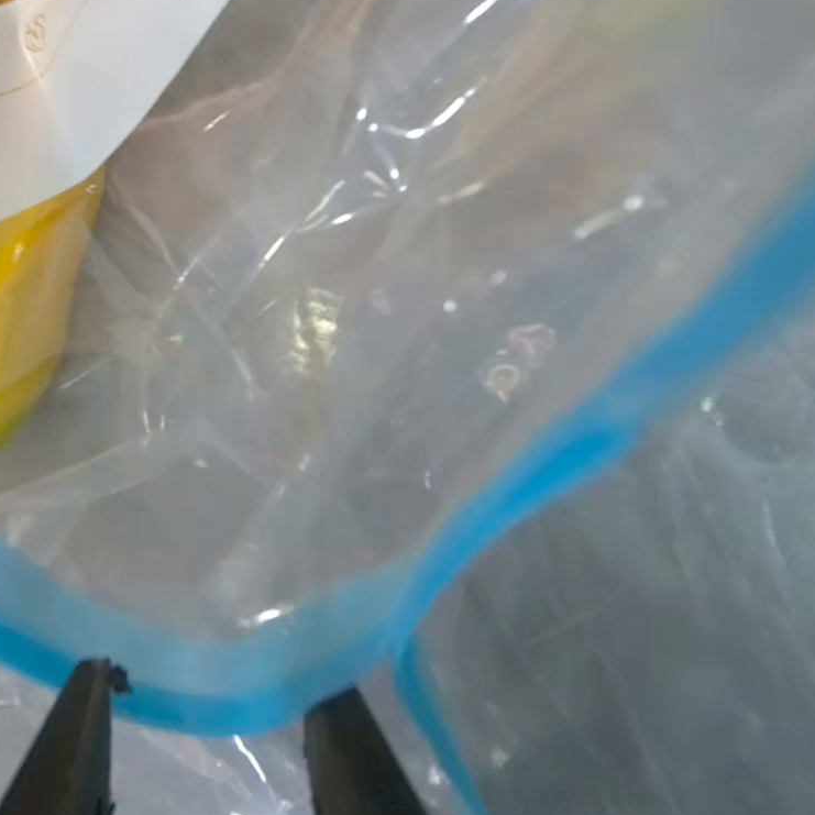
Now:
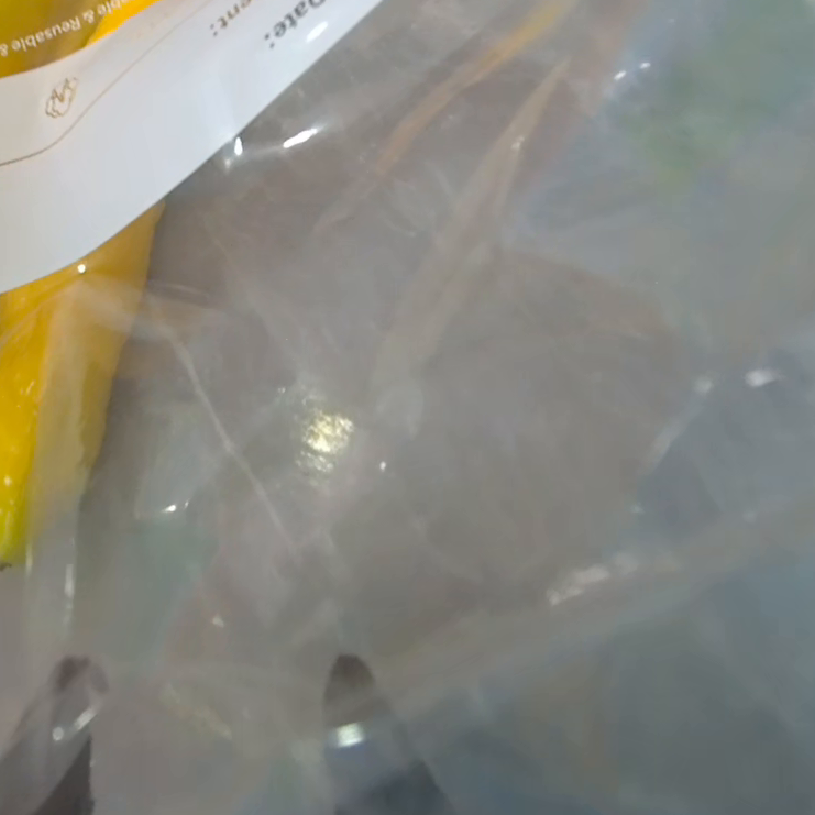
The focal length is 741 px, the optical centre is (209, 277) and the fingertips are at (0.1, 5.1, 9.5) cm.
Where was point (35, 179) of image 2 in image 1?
[27, 111]
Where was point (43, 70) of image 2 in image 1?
[16, 4]
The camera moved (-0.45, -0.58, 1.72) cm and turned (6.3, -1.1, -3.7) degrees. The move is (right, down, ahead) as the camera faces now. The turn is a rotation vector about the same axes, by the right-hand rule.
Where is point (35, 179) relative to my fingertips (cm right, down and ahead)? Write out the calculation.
Same point in image 1: (27, 111)
Lens distortion: small, but non-square pixels can throw off triangulation
Depth by eye: about 17.2 cm
Right of the camera: about -4.0 cm
Down from the camera: about -2.1 cm
From the fingertips = (right, down, depth) - fingertips = (-4.0, -2.1, 17.2) - (0.1, 5.1, 9.5) = (-4.1, -7.2, 7.7) cm
Between the fingers? no
